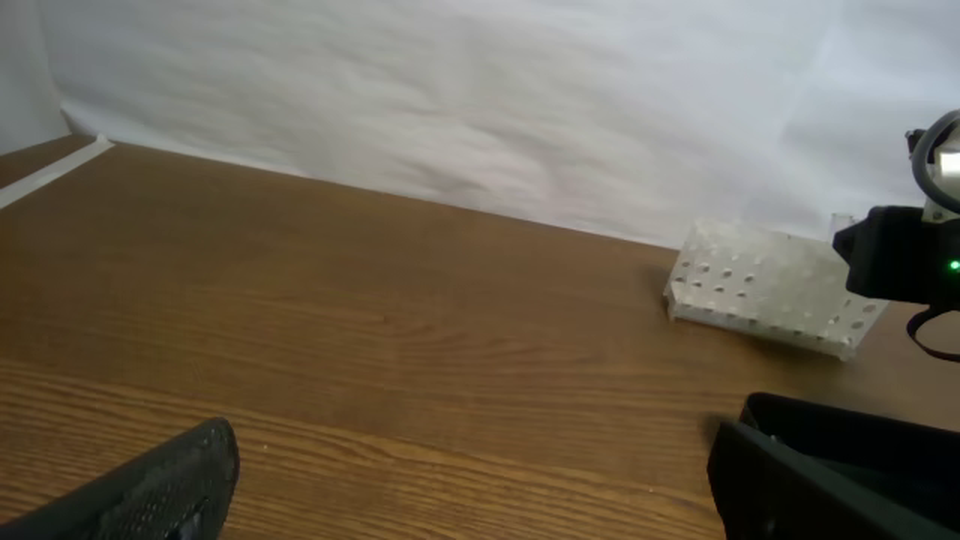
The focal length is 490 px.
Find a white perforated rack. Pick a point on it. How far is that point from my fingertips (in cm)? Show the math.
Where the fingertips would meet: pixel (470, 451), depth ~ 9.6 cm
White perforated rack: pixel (758, 278), depth ~ 45.2 cm
Ahead = object depth - fingertip depth = 45.2 - 9.6 = 35.6 cm
Right of the fingertips ~ 27.0 cm
Down from the fingertips ~ -2.9 cm
Straight-line distance = sqrt(ahead**2 + right**2 + down**2) = sqrt(35.6**2 + 27.0**2 + (-2.9)**2) = 44.8 cm
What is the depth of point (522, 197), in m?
0.632
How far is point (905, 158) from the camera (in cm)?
55.9
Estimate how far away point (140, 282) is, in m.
0.403
